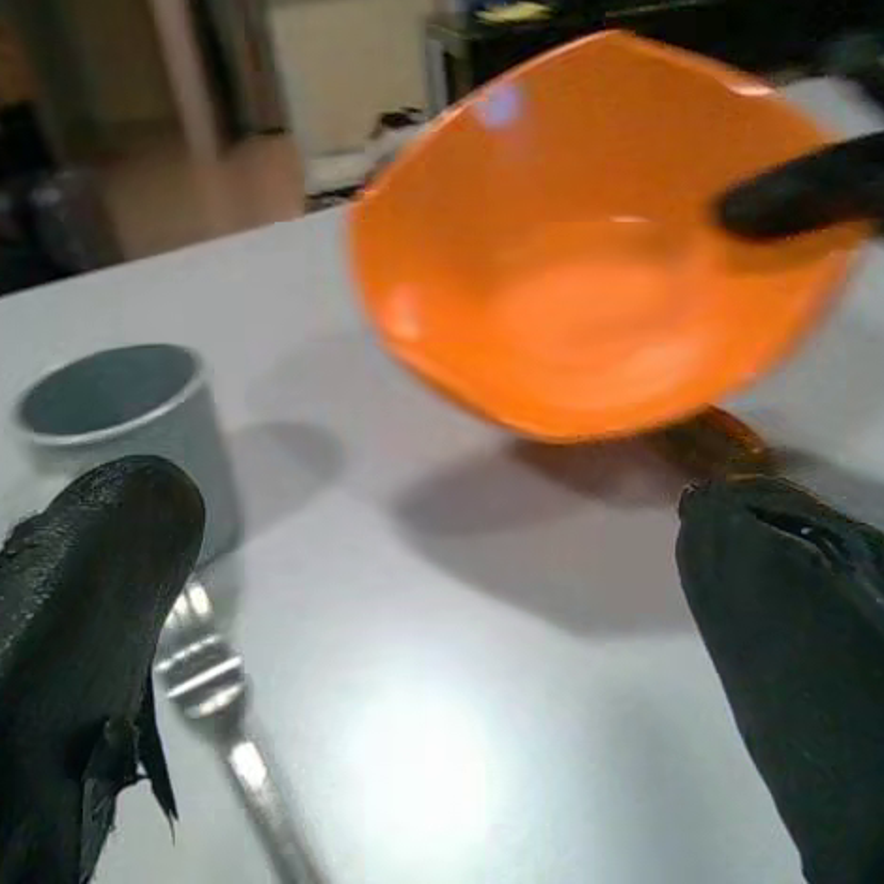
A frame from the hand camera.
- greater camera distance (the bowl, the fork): The bowl.
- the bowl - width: 18 centimetres.
